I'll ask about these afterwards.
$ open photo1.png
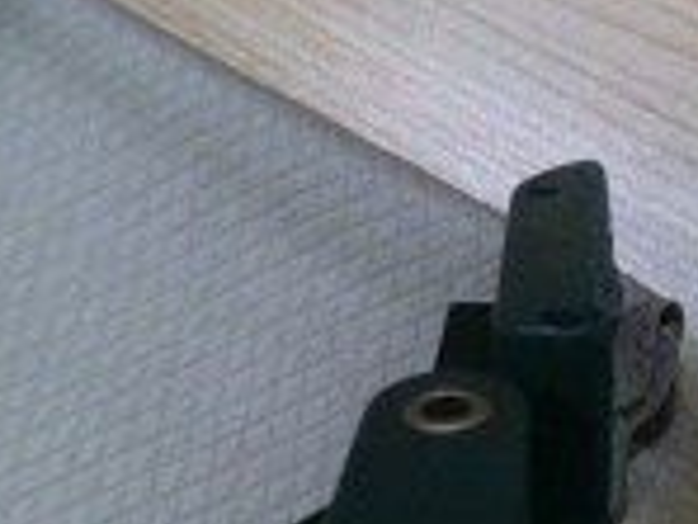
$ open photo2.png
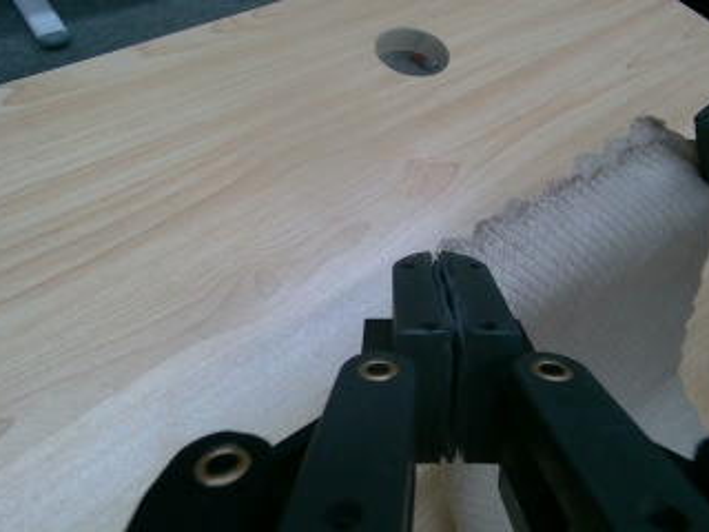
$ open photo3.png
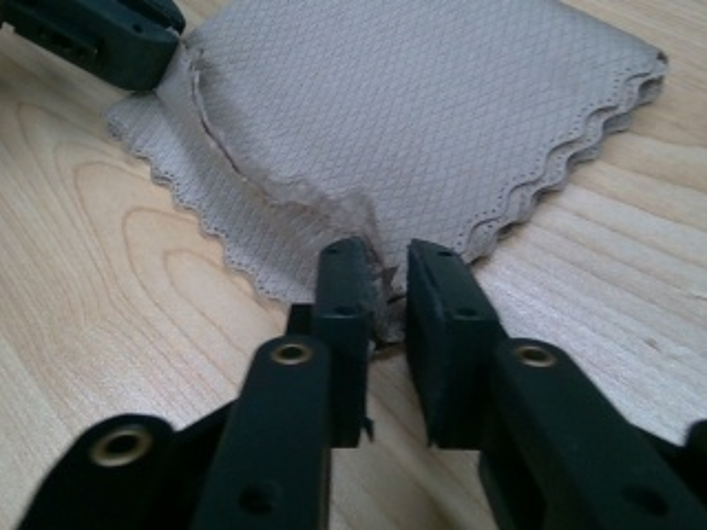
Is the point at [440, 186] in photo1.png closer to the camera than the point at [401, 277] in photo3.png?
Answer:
no
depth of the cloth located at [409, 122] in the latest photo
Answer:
about 0.123 meters
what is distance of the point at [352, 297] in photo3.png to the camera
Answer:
about 0.077 meters
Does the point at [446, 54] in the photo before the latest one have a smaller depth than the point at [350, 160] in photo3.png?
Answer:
no
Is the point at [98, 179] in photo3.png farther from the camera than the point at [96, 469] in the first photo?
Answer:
yes
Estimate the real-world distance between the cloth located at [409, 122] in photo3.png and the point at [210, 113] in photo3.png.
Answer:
about 0.061 meters
